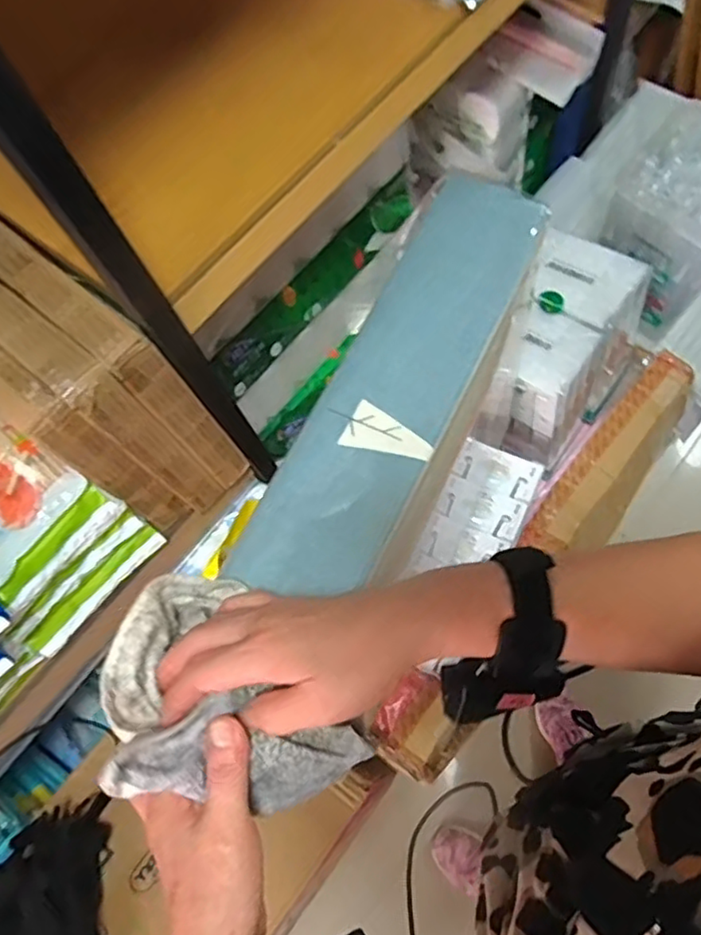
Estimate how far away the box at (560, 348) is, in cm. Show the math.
Edge pixels: (605, 246), (526, 458)
Physical size ≈ 30.0 cm
Size in the image = √((605 - 526)² + (458 - 246)²) = 226 px
Focal length ≈ 630 px
Depth = focal length · physical size / size in the image = 630 · 30.0 / 226 = 83.6 cm
